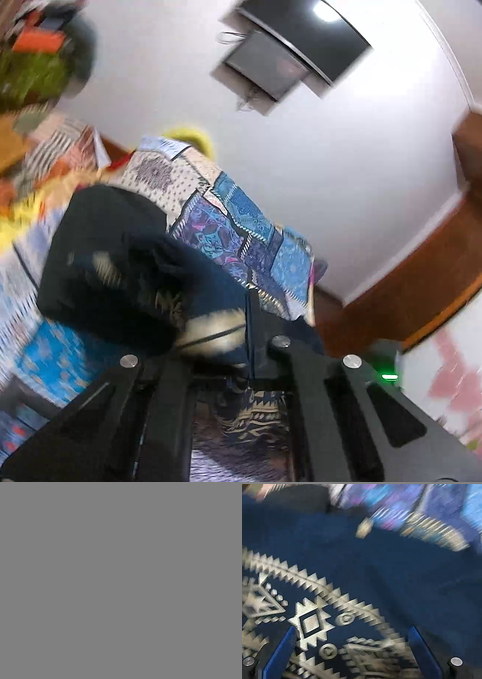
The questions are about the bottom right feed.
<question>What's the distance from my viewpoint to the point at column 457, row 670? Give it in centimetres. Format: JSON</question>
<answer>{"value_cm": 6.4}</answer>
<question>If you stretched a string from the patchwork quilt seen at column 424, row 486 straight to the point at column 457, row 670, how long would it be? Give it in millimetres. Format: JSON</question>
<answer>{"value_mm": 477}</answer>
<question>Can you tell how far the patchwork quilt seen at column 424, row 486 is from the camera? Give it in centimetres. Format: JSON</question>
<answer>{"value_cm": 39.8}</answer>
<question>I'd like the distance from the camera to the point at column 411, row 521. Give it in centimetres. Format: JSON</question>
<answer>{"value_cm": 27.1}</answer>
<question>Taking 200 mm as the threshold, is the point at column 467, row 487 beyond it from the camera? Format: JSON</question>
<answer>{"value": true}</answer>
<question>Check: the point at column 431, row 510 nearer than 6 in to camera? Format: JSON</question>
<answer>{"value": false}</answer>
